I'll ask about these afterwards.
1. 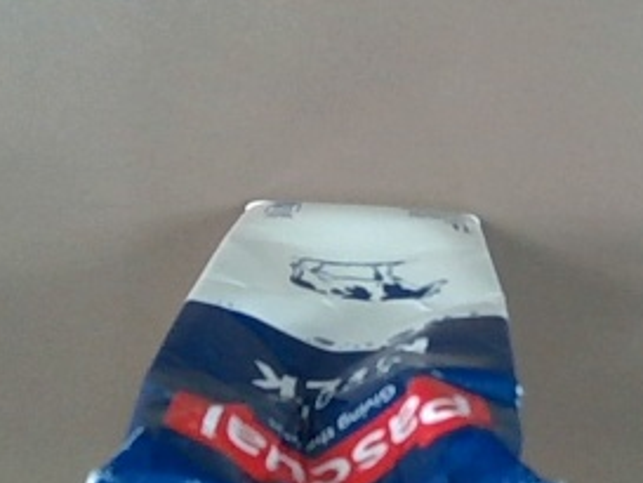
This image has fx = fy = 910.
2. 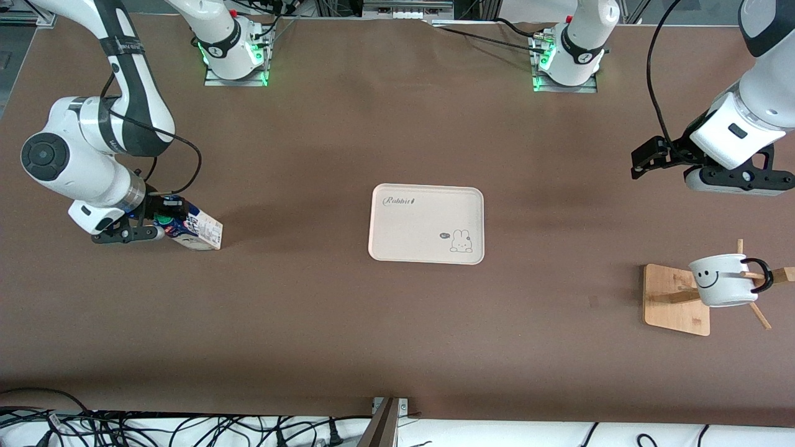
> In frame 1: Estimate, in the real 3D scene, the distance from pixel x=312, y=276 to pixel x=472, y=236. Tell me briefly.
Best guess: 7.0 cm.
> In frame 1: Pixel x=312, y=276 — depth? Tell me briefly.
About 21.5 cm from the camera.
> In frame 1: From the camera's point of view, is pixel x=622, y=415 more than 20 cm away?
Yes.
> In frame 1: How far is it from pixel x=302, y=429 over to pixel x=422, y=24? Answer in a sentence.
I get 16.7 cm.
